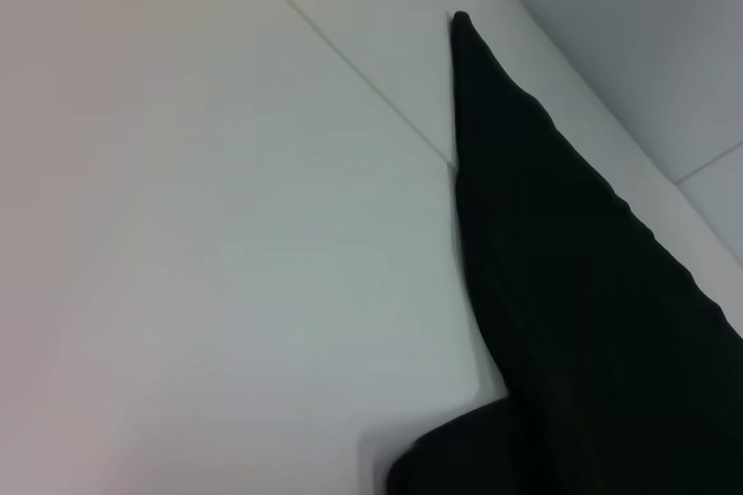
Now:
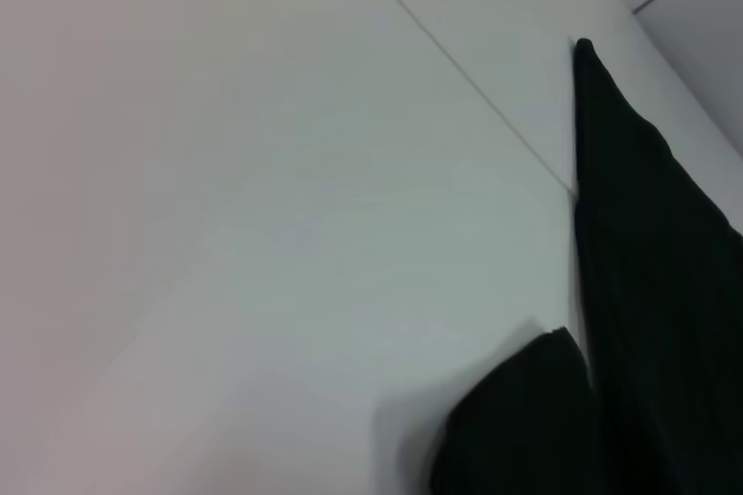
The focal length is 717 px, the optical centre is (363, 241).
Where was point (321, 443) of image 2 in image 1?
[141, 462]
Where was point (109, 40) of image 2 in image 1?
out of view
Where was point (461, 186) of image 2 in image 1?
[327, 161]
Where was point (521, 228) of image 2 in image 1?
[397, 203]
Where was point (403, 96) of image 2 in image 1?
[257, 64]
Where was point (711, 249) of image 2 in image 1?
[597, 217]
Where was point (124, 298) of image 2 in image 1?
out of view
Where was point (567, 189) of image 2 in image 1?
[447, 162]
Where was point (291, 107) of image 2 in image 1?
[111, 74]
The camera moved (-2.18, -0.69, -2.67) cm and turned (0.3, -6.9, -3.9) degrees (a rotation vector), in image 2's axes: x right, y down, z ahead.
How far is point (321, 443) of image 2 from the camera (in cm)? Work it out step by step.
Match in image 1: (141, 462)
Lens distortion: small
With the camera's turn undone = (141, 462) rotated by (-0.3, 6.9, 3.9) degrees = (218, 447)
Parallax in x = 218 - 321 = -103 px
Pixels from centre = 218 - 363 = -145 px
Depth = (focal length × move right - pixels from centre × move ahead) / parallax = (717 × (-2.18) - (-145) × (-2.67)) / (-103) = (-1563.06 - 387.15) / (-103) = -1950.21 / (-103) = 18.9 cm
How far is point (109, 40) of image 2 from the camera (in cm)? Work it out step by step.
Match in image 1: out of view, so can't triangulate
Estimated depth ≈ 21.2 cm
